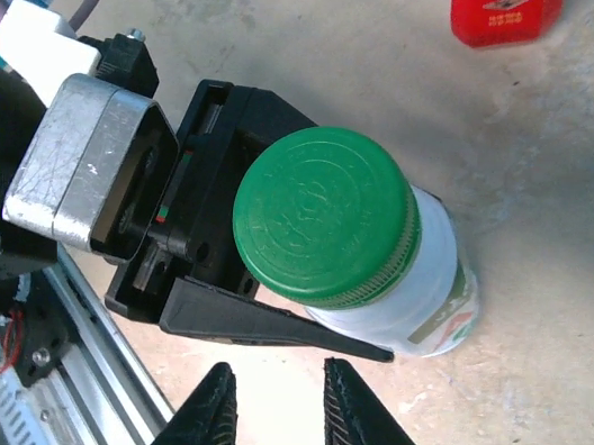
Q: Reading the scene right to left like a line of text, which comes first, the green cap @ column 326, row 221 or the red bottle @ column 502, row 5?
A: The red bottle.
Q: To grab the red bottle @ column 502, row 5 from the side while staying clear of the green cap @ column 326, row 221, approach from its left or right side, camera's view?
A: Right.
Q: Measuring in pixels up from the bottom edge of the photo, is the red bottle @ column 502, row 5 at a greater height than the green cap @ column 326, row 221?
A: Yes.
